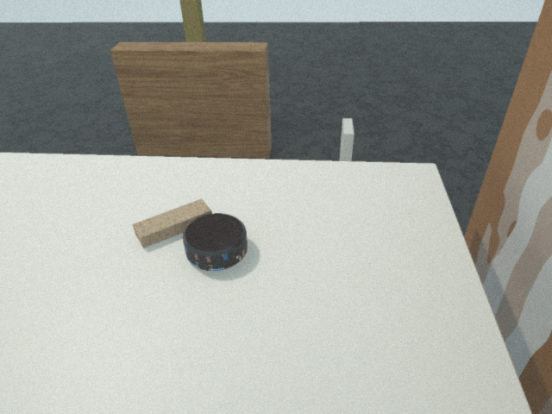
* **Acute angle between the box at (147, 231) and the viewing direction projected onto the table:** 59 degrees
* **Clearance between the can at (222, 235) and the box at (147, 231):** 0.02 m
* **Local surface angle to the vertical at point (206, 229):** 90 degrees
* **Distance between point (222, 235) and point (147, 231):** 0.11 m
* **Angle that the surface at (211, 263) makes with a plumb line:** 0 degrees
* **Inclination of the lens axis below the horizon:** 38 degrees
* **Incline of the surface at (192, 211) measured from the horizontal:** 1 degree
